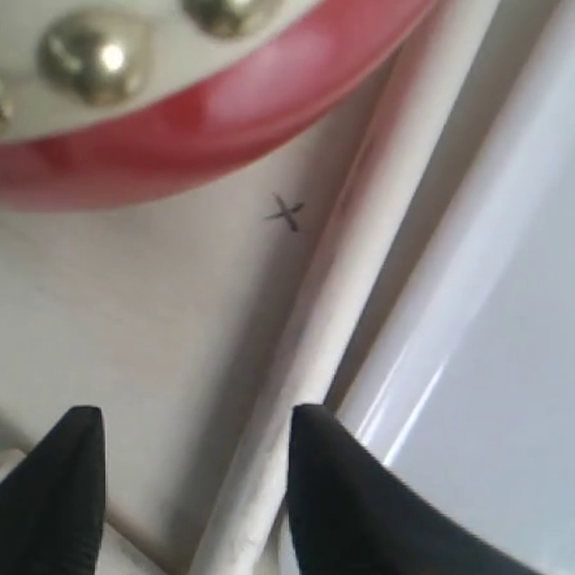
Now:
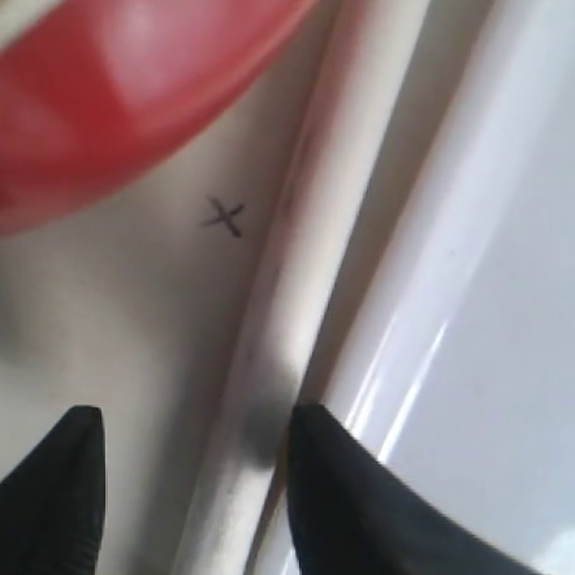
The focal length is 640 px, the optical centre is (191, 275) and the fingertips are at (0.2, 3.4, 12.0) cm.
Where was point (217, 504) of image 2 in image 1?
[257, 460]
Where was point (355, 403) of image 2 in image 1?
[379, 395]
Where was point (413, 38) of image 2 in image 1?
[464, 72]
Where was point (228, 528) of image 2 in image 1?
[264, 482]
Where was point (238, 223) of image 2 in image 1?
[297, 219]
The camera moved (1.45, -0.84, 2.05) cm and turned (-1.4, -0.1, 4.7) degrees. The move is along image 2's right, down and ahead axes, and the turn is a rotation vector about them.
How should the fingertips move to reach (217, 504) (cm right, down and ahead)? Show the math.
Match in image 1: (257, 460)
Lens distortion: small
Corrected for the turn = (257, 460) rotated by (1.4, 0.1, -4.7) degrees = (272, 437)
Parallax in y = 437 - 504 = -67 px
Pixels from centre = 437 - 275 = 162 px
Depth = (focal length × move down - pixels from centre × move ahead) / parallax = (640 × (-0.84) - 162 × 2.05) / (-67) = (-537.6 - 332.1) / (-67) = -869.7 / (-67) = 13.0 cm
Right of the camera = (x - centre x) × depth / focal length = (217 - 191) × 13.0 / 640 = 0.5 cm
Down from the camera = (y - centre y) × depth / focal length = (504 - 275) × 13.0 / 640 = 4.7 cm
From the fingertips = (right, down, depth) - fingertips = (0.5, 4.7, 13.0) - (0.2, 3.4, 12.0) = (0.3, 1.3, 1.0) cm
Between the fingers? maybe
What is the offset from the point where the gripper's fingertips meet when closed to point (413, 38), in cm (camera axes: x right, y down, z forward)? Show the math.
Match in image 1: (464, 72)
Lens distortion: small
Corrected for the turn = (464, 72) rotated by (1.4, 0.1, -4.7) degrees = (449, 32)
Parallax in x = 449 - 413 = 36 px
Pixels from centre = 449 - 191 = 258 px
Depth = (focal length × move right - pixels from centre × move ahead) / parallax = (640 × 1.45 - 258 × 2.05) / 36 = (928 - 528.9) / 36 = 399.1 / 36 = 11.1 cm
Right of the camera = (x - centre x) × depth / focal length = (413 - 191) × 11.1 / 640 = 3.9 cm
Down from the camera = (y - centre y) × depth / focal length = (38 - 275) × 11.1 / 640 = -4.1 cm
From the fingertips = (right, down, depth) - fingertips = (3.9, -4.1, 11.1) - (0.2, 3.4, 12.0) = (3.7, -7.5, -0.9) cm
Between the fingers? no
